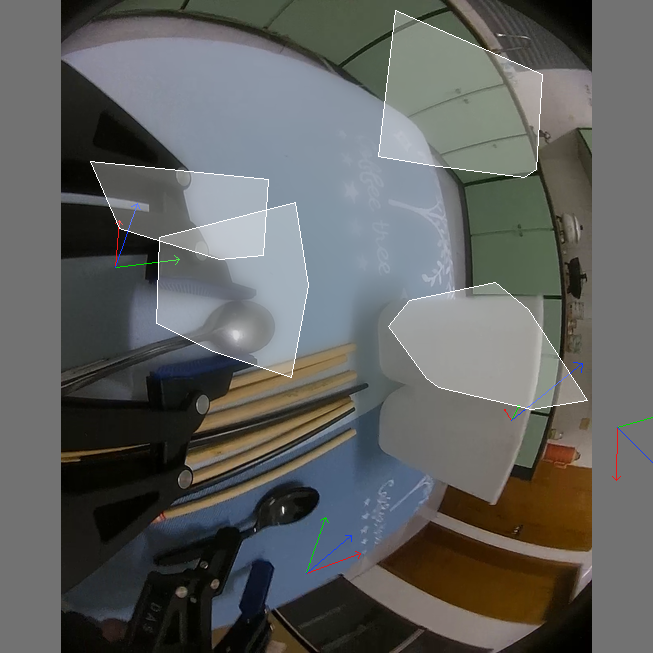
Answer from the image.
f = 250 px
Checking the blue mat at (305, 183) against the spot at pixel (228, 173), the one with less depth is the spot at pixel (228, 173).
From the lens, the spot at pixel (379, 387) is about 20.1 centimetres away.
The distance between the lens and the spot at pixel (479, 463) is 12.3 centimetres.
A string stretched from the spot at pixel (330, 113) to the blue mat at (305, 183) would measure 8.8 centimetres.
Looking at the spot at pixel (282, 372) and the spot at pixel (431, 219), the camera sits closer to the spot at pixel (282, 372).
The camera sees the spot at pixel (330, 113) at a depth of 15.5 centimetres.
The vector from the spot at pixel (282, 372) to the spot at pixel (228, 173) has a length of 12.0 centimetres.
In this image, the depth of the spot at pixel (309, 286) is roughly 15.5 centimetres.
